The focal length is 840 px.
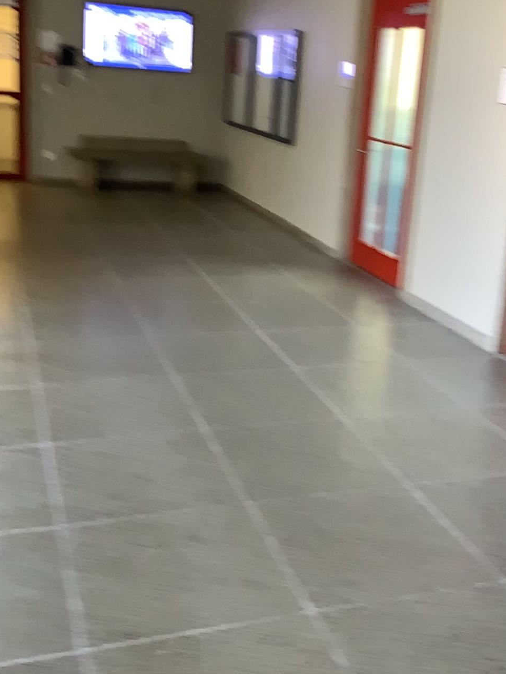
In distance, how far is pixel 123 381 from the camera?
4.28m

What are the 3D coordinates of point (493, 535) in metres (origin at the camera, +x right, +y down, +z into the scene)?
(0.89, 0.73, 3.12)

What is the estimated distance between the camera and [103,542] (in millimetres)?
2915

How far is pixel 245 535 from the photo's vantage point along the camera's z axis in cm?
301

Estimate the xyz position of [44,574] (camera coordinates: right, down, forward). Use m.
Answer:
(-0.65, 0.74, 2.73)

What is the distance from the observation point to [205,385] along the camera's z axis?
4.30 meters

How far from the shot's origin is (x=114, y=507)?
3.14m

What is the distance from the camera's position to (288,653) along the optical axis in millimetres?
2456

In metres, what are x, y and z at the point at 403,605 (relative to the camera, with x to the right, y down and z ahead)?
(0.47, 0.84, 2.69)

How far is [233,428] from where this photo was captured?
12.6 feet

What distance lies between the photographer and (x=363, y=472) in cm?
352

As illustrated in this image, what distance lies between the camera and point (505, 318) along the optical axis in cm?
488
